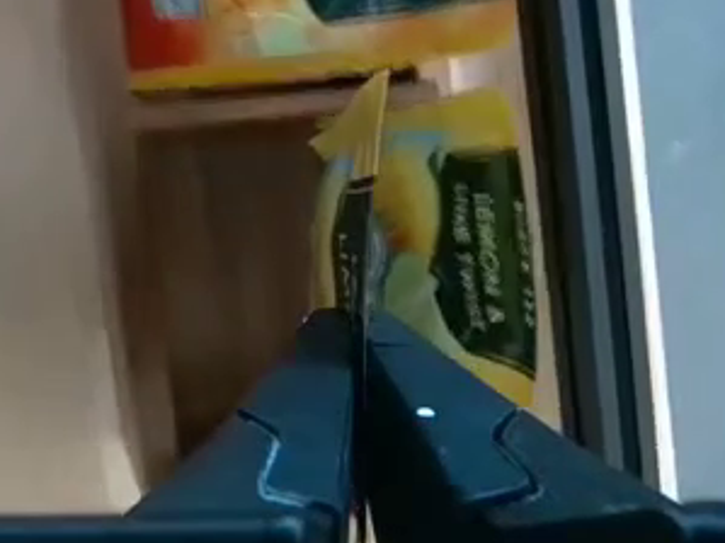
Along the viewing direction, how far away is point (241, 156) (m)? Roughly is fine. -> That's 0.19 meters.
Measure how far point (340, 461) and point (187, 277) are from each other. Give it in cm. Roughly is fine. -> It comes to 14 centimeters.
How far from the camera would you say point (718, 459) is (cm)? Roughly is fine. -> It's 145 centimeters away.
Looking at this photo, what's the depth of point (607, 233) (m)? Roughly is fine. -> Roughly 0.24 meters.
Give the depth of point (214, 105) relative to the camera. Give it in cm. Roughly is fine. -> About 18 centimeters.
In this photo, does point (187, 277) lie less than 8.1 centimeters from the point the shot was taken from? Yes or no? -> No
